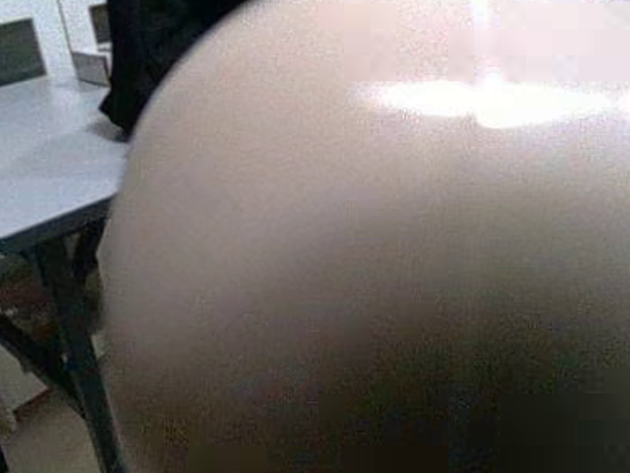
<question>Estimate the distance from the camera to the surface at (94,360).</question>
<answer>63.0 centimeters</answer>
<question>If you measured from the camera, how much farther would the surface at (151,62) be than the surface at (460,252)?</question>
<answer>53.0 centimeters</answer>
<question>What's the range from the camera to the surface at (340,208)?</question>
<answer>6.7 centimeters</answer>
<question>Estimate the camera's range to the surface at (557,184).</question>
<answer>6.7 centimeters</answer>
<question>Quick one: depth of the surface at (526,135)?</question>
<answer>6.8 centimeters</answer>
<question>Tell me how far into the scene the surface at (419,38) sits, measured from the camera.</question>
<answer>7.3 centimeters</answer>
